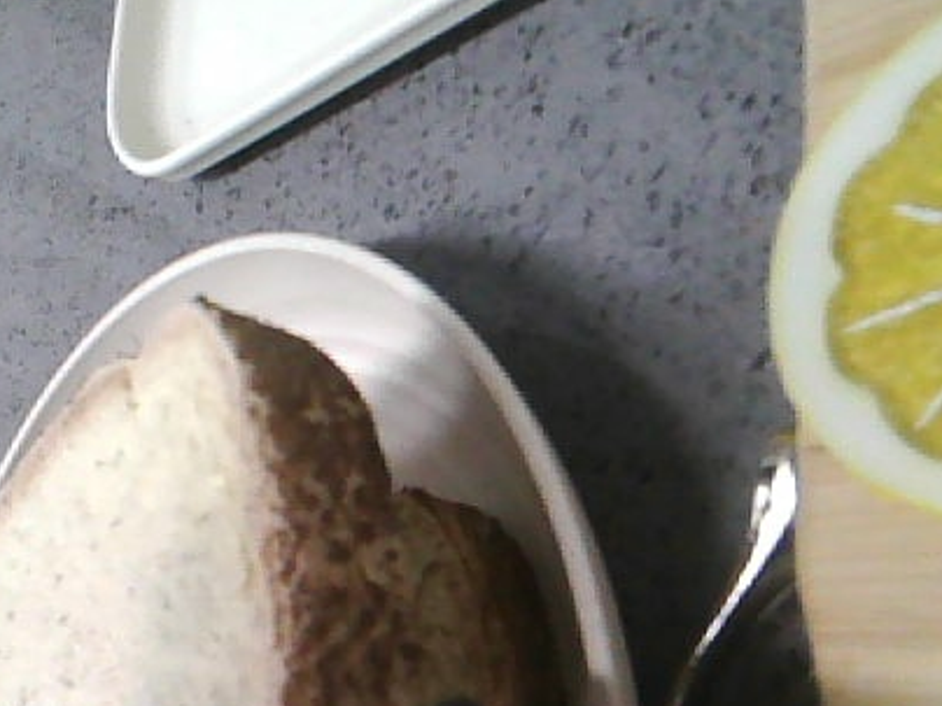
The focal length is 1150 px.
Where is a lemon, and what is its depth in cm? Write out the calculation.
Location: (912, 259)
Edges: (912, 40), (912, 499)
Apparent span = 499 - 40 = 459 px
Actual span ≈ 4.9 cm
Depth = focal length × actual span / apparent span = 1150 × 4.9 / 459 = 12.3 cm
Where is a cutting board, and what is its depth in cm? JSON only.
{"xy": [929, 609], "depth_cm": 11.0}
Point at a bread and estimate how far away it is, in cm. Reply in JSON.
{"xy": [204, 555], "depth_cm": 11.6}
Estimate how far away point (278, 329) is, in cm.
11.9
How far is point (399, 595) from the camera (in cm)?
11.0
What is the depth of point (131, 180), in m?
0.281
